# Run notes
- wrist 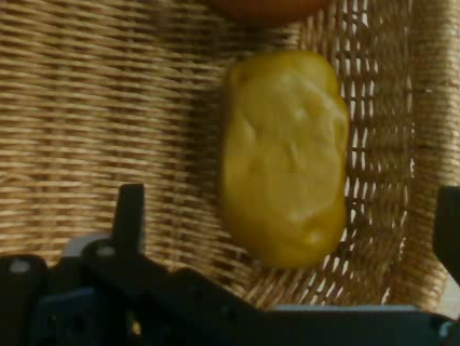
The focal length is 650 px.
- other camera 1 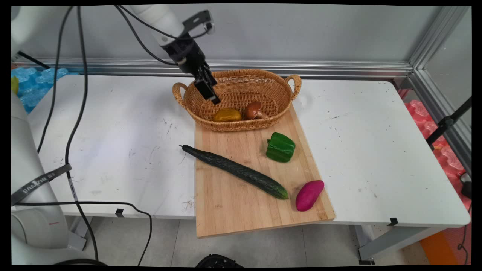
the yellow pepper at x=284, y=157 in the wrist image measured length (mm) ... 91
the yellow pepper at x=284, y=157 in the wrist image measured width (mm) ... 50
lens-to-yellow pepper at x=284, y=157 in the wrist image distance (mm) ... 262
